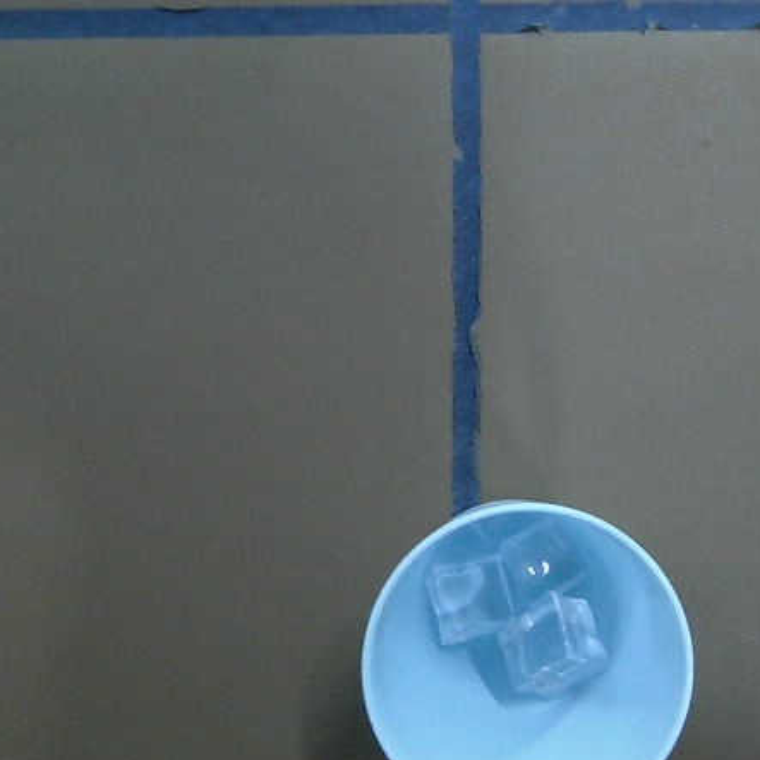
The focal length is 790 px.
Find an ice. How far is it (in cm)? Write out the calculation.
Pixel: (553, 647)
Opposite edges: (506, 661), (594, 628)
Size in the image = sqrt((594 - 506)^2 + (661 - 628)^2) = 94 px
Actual size ≈ 3.2 cm
Depth = focal length * actual size / size in the image = 790 * 3.2 / 94 = 26.9 cm
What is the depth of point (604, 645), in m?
0.239
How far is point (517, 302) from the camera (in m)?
0.264
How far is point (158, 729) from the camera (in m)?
0.268
